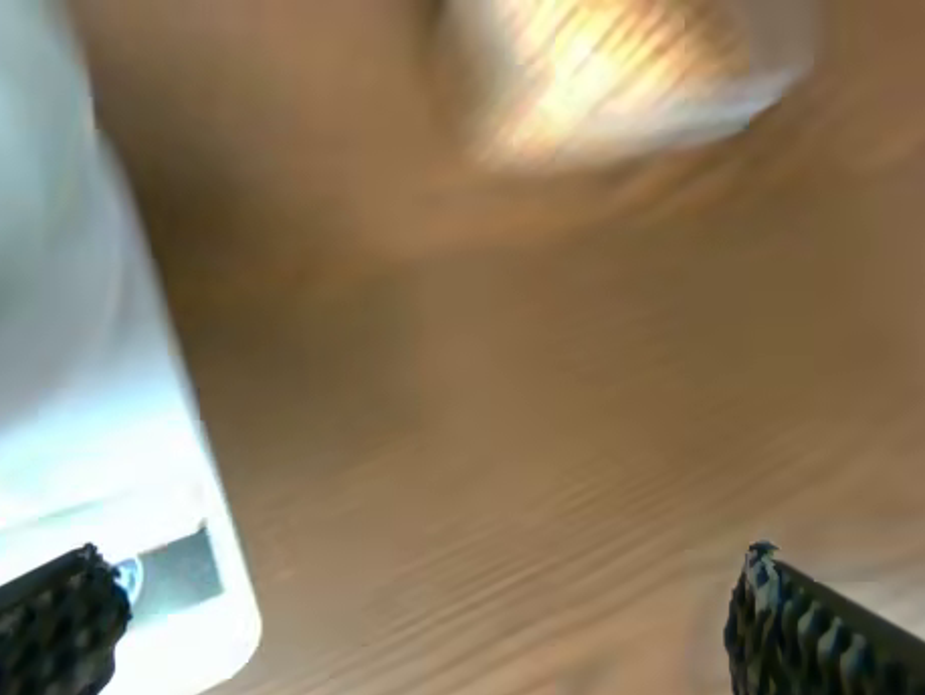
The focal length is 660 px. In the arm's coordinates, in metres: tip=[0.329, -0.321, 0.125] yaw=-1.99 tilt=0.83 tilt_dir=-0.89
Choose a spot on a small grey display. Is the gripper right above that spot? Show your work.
Small grey display: pixel (164, 576)
Where the gripper would land: (255, 566)
Error right in the image ~ -0.026 m
Error up in the image ~ -0.003 m
Image right, in the arm's axes = (cos(yaw), sin(yaw)) = (cos(-1.99), sin(-1.99)) = (-0.407, -0.913)
Image up, in the arm's axes = (-sin(yaw), cos(yaw)) = (0.913, -0.407)
Move = error right * image right + error up * image up = -0.026 * (-0.407, -0.913) + (-0.003) * (0.913, -0.407) = (0.008, 0.025) m
Target = tip + move = (0.329, -0.321) + (0.008, 0.025) = (0.337, -0.296) m
Length of the move = sqrt(0.008**2 + 0.025**2) = 0.026 m
Lined up (within 0.02 m)? 0.026 >= 0.02, so no
